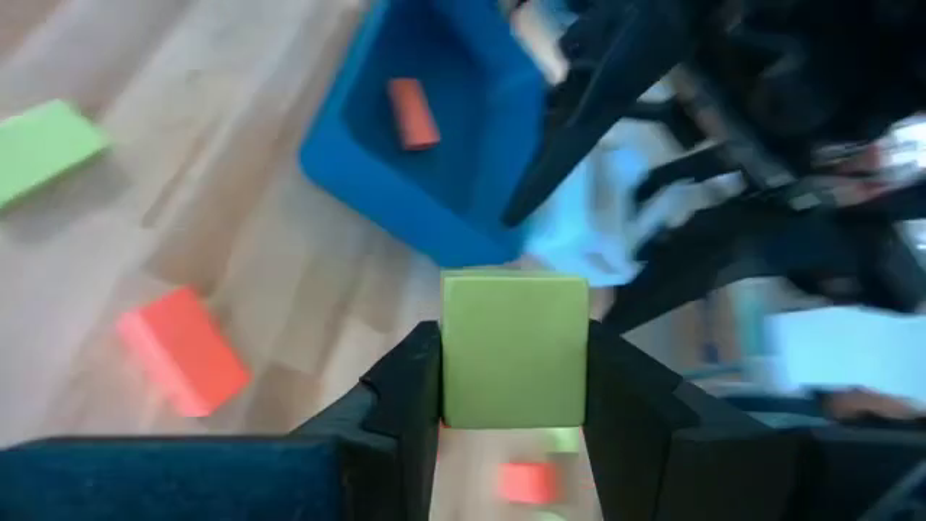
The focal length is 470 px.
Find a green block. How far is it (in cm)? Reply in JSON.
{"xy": [515, 311], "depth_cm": 9.2}
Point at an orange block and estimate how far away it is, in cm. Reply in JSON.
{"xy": [168, 330], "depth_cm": 22.2}
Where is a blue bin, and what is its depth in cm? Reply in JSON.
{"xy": [470, 58], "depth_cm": 49.8}
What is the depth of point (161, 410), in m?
0.237
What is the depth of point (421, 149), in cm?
41.4
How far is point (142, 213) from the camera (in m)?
0.250
